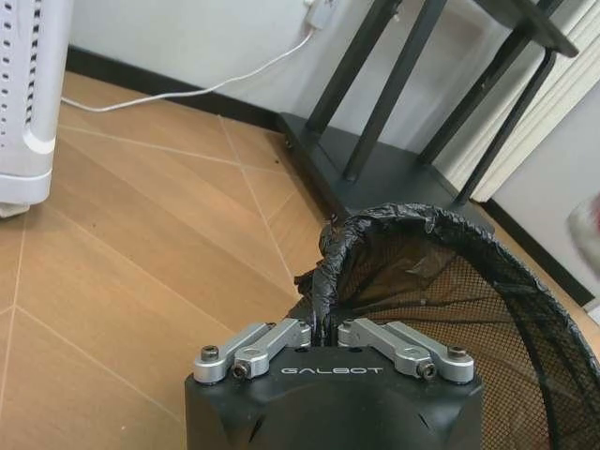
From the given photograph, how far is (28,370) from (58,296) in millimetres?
96

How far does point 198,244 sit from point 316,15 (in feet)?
2.144

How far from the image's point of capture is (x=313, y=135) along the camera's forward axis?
101.0 centimetres

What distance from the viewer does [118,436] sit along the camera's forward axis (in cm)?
36.8

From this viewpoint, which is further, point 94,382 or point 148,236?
point 148,236

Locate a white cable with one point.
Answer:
(189, 94)

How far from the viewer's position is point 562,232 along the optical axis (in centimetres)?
138.9

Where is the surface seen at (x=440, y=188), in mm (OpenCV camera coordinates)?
(458, -136, 1222)

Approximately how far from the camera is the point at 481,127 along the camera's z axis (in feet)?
4.186

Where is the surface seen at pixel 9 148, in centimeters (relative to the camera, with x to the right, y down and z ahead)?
(-31.4, -8.7, 39.2)

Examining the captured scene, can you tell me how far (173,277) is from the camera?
54.8cm

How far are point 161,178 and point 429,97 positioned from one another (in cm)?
98.0

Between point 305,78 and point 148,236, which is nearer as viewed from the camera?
point 148,236

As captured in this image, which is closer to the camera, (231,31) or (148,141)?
(148,141)

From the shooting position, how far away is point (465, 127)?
1.313m

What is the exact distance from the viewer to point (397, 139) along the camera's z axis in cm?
135.9

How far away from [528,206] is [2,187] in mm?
1662

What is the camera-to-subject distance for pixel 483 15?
1111 millimetres
